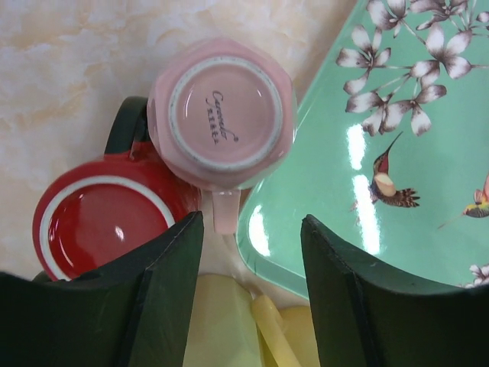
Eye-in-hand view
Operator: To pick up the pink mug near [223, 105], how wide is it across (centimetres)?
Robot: Around 6.4 cm.
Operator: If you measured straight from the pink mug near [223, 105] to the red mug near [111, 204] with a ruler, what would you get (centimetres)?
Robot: Around 7.8 cm.
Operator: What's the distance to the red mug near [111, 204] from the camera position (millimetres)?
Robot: Around 151 mm.
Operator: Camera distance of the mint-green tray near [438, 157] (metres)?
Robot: Around 0.254 m.
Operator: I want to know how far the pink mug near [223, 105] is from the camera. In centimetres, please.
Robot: Around 12.5 cm.
